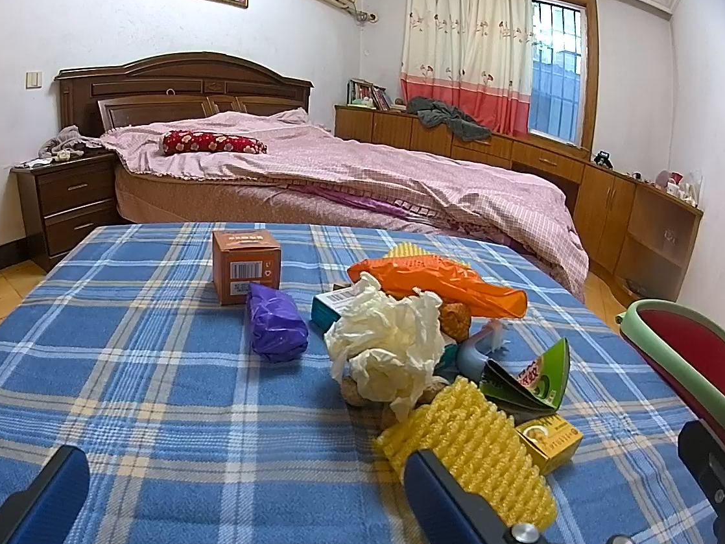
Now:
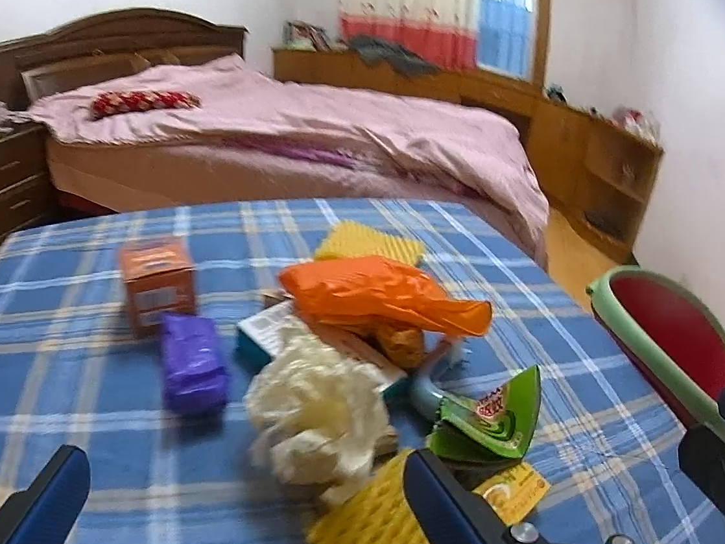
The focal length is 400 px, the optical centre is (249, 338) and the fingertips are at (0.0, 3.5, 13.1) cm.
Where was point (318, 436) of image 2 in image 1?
[389, 352]
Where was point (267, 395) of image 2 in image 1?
[346, 322]
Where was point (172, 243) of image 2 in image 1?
[260, 231]
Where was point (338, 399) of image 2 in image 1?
[406, 326]
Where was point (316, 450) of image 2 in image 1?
[388, 361]
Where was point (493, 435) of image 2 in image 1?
[531, 393]
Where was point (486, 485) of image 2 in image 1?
[525, 424]
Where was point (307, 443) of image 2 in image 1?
[381, 354]
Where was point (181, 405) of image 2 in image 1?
[267, 343]
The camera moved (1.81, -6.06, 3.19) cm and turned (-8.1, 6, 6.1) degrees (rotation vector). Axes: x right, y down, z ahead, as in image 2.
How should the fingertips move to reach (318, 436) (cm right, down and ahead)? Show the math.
Match in image 1: (389, 352)
Lens distortion: small
With the camera's turn undone = (389, 352) rotated by (8.1, -6, -6.1) degrees = (342, 283)
Shift in y = 283 - 436 = -153 px
Pixels from centre = 283 - 338 = -55 px
Depth = (focal length * move down - pixels from centre * move ahead) / shift = (400 * (-6.06) - (-55) * 3.19) / (-153) = (-2424 - (-175.45)) / (-153) = -2248.55 / (-153) = 14.7 cm
Right of the camera = (x - centre x) * depth / focal length = (318 - 249) * 14.7 / 400 = 2.5 cm
Down from the camera = (y - centre y) * depth / focal length = (436 - 338) * 14.7 / 400 = 3.6 cm
From the fingertips = (right, down, depth) - fingertips = (2.5, 3.6, 14.7) - (0.0, 3.5, 13.1) = (2.5, 0.1, 1.6) cm
Between the fingers? maybe
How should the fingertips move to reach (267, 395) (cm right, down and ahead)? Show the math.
Match in image 1: (346, 322)
Lens distortion: small
With the camera's turn undone = (346, 322) rotated by (8.1, -6, -6.1) degrees = (299, 258)
Shift in y = 258 - 395 = -137 px
Pixels from centre = 258 - 338 = -80 px
Depth = (focal length * move down - pixels from centre * move ahead) / shift = (400 * (-6.06) - (-80) * 3.19) / (-137) = (-2424 - (-255.2)) / (-137) = -2168.8 / (-137) = 15.8 cm
Right of the camera = (x - centre x) * depth / focal length = (267 - 249) * 15.8 / 400 = 0.7 cm
Down from the camera = (y - centre y) * depth / focal length = (395 - 338) * 15.8 / 400 = 2.3 cm
From the fingertips = (right, down, depth) - fingertips = (0.7, 2.3, 15.8) - (0.0, 3.5, 13.1) = (0.7, -1.2, 2.7) cm
Between the fingers? no
